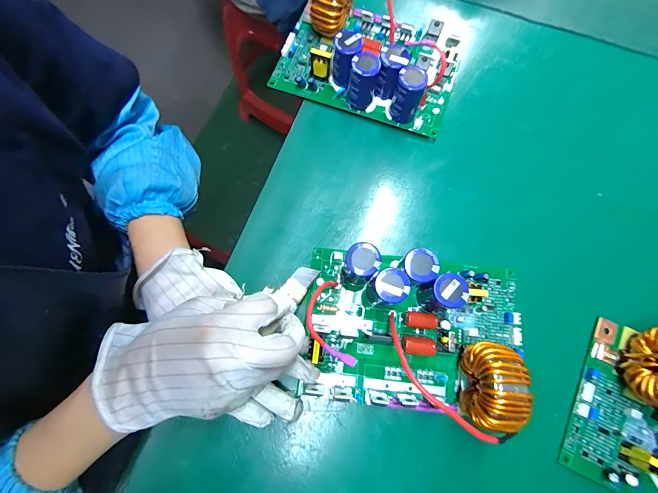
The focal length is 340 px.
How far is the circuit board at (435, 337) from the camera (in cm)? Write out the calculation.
Endpoints: (306, 317), (529, 372)
Actual size ≈ 19.5 cm
Apparent size = sqrt((529 - 306)^2 + (372 - 317)^2) = 230 px
Distance = focal length * actual size / apparent size = 340 * 19.5 / 230 = 28.8 cm
